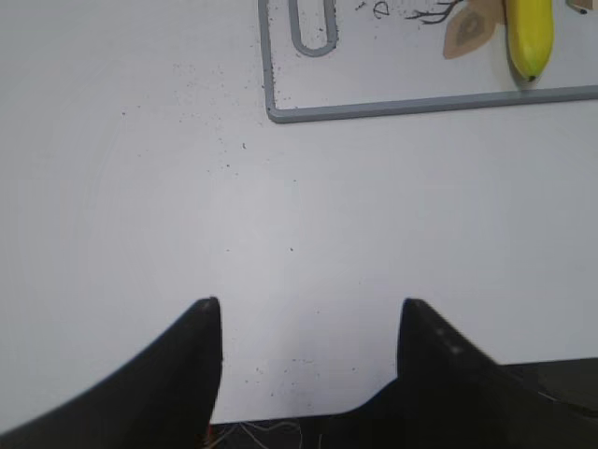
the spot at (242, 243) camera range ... 14.2 in
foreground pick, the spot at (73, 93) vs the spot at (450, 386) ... the spot at (450, 386)
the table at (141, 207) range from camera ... 14.6 in
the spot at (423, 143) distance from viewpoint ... 14.9 in
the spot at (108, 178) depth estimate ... 14.9 in
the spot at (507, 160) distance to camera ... 14.7 in
